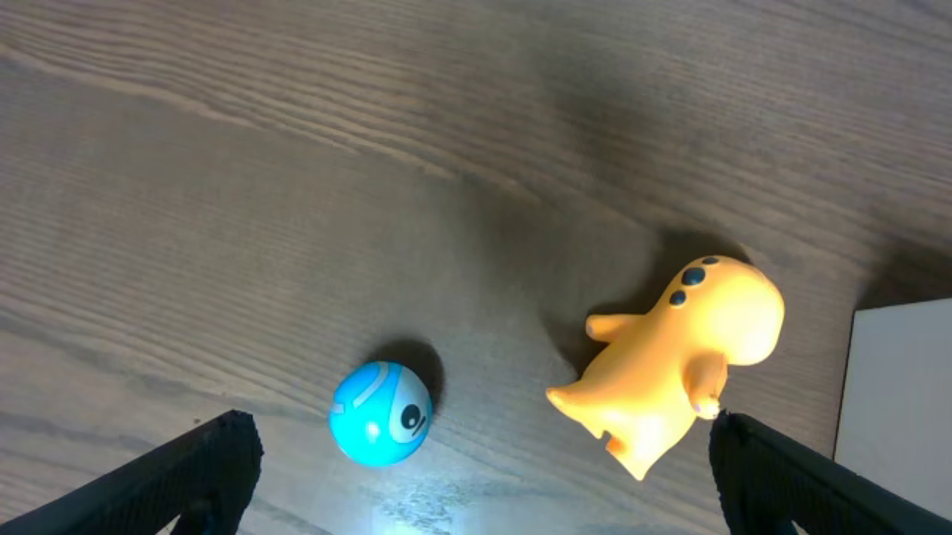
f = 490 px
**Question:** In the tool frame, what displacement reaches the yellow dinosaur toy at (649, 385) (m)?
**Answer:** Shift 0.091 m to the right, 0.098 m down and 0.133 m forward.

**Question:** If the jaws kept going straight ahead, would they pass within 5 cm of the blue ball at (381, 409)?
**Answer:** Nope

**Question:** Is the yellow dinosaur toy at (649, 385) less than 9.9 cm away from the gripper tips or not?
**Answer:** Nope

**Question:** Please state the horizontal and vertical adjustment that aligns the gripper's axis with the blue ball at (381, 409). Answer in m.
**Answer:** In the end effector's frame, pointing the fingers straight at the blue ball at (381, 409) calls for a shift of 0.052 m to the left and 0.112 m down.

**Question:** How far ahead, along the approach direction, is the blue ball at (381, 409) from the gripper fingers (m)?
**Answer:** Roughly 0.130 m ahead of the tips.

